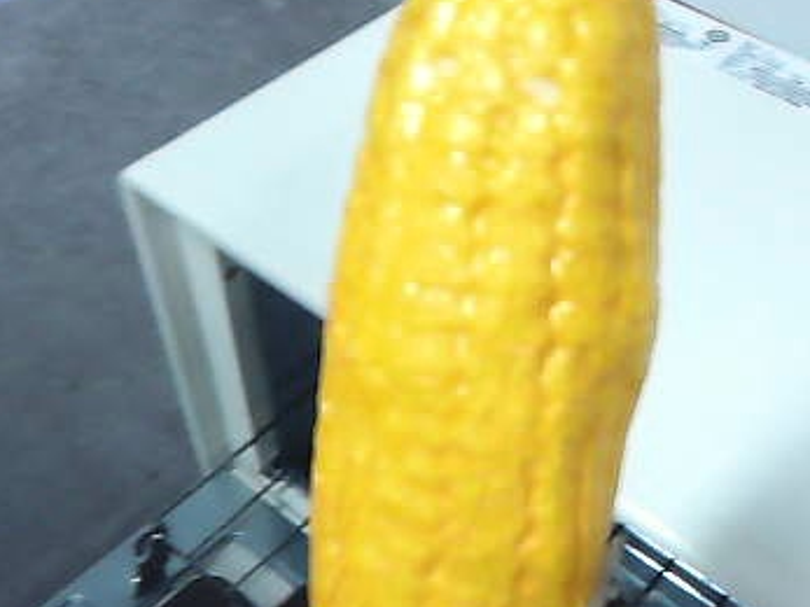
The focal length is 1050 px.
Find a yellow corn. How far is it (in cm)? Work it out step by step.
Location: (486, 391)
Edge pixels: (317, 412), (623, 449)
Apparent span = √((623 − 317)² + (449 − 412)²) = 308 px
True span ≈ 3.2 cm
Distance = focal length × true span ÷ apparent span = 1050 × 3.2 ÷ 308 = 10.9 cm
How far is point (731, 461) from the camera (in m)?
0.27
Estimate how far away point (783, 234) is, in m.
0.32
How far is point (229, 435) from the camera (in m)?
0.45
